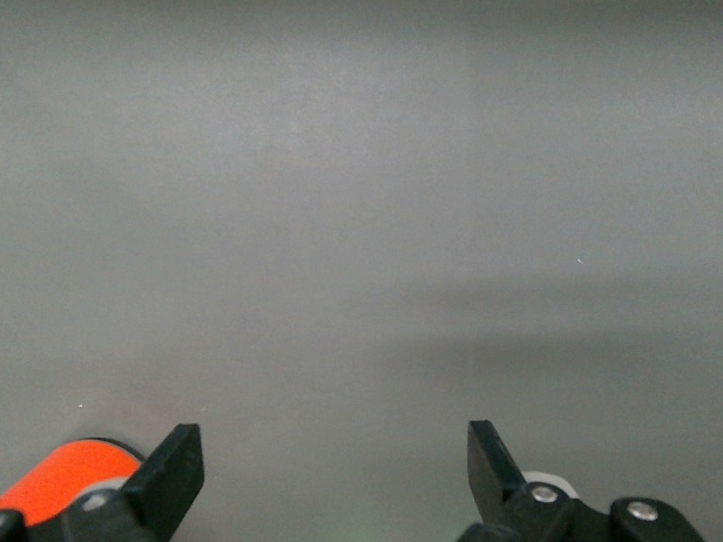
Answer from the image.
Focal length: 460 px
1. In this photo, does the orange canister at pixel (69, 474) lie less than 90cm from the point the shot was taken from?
Yes
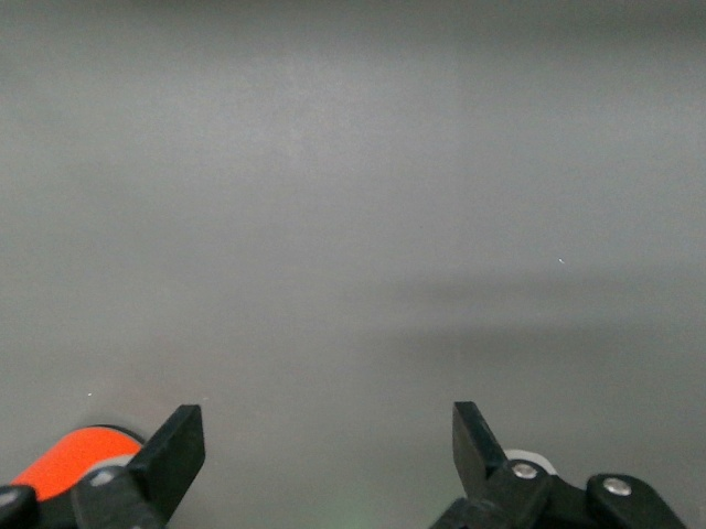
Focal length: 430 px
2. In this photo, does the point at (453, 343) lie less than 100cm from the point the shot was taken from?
Yes
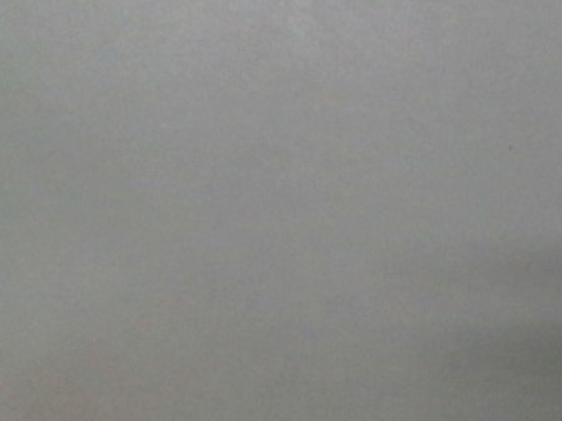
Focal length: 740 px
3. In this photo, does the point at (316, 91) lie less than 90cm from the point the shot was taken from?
Yes
